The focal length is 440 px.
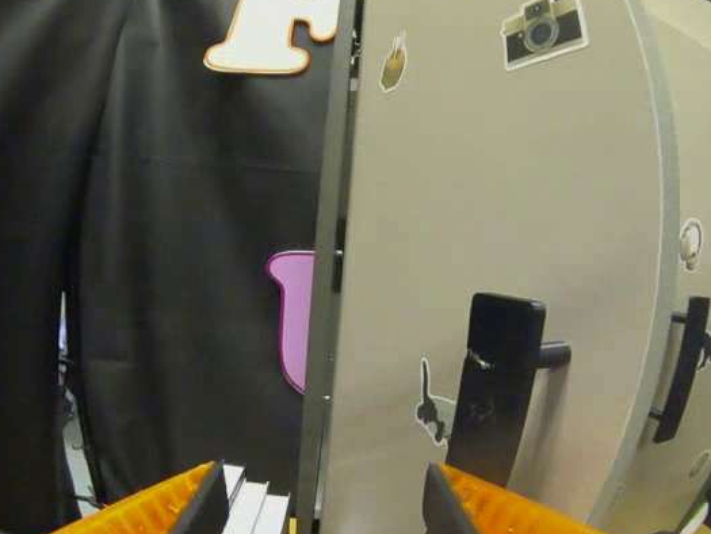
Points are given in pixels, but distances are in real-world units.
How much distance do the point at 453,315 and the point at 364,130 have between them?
0.18 metres

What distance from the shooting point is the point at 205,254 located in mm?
700

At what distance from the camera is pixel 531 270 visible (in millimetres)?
159

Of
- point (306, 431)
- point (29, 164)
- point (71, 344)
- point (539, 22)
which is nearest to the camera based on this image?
point (539, 22)

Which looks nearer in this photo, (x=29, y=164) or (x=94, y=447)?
(x=29, y=164)

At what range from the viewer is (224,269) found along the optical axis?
2.319 feet

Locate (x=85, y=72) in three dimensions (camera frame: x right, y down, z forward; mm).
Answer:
(-431, -367, 539)

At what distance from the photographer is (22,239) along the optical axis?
467 mm

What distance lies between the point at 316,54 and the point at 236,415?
0.74 metres

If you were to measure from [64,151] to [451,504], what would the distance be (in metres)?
0.69

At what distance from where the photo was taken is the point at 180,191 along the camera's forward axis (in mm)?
678

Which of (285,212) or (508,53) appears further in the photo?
(285,212)

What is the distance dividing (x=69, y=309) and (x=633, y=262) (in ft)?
2.52

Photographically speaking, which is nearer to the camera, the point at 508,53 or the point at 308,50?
the point at 508,53

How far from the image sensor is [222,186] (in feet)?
2.26

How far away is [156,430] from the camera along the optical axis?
0.70 metres

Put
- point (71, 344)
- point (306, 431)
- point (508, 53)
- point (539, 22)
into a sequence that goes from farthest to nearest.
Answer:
point (71, 344) → point (306, 431) → point (508, 53) → point (539, 22)

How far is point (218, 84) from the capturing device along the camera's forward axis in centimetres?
65.3

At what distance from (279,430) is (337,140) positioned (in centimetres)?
62.8

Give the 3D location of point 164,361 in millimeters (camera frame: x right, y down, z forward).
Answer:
(-339, 189, 701)

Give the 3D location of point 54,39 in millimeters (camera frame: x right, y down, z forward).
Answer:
(-438, -393, 443)

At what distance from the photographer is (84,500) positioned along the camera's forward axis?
24.73 inches

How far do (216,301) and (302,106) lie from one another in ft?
1.32
